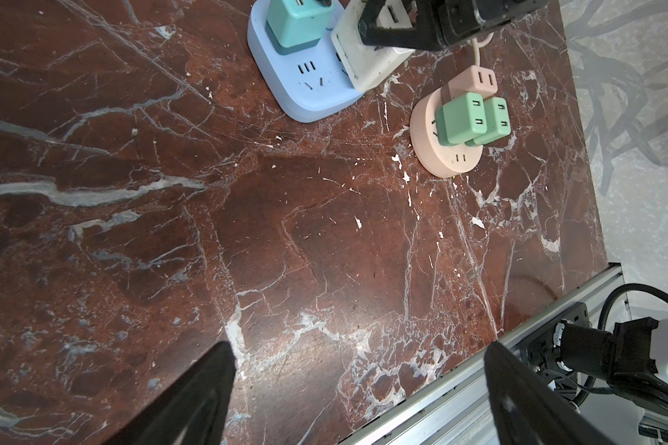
Operator: Current distance from fingertips to the plug at (297, 15)?
Robot: about 8.2in
Operator: Ignoring left-right and up-down, how far ahead of the fingers along the tool axis is the blue power strip at (305, 76)?
Robot: about 7.4in
Operator: To get the tool pointing straight at the blue power strip at (305, 76), which way do I go and by how much?
Robot: 1.8in left; 3.1in up
